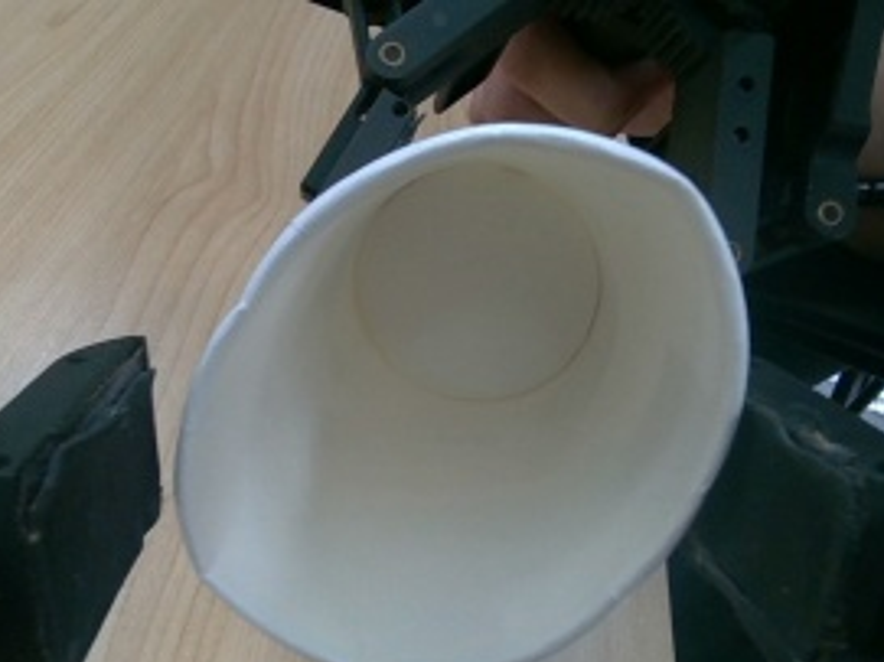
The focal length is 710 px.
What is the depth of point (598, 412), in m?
0.114
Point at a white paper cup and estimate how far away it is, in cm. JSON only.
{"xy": [471, 386], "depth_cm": 14.3}
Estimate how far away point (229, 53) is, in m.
0.387
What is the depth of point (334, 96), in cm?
39.1
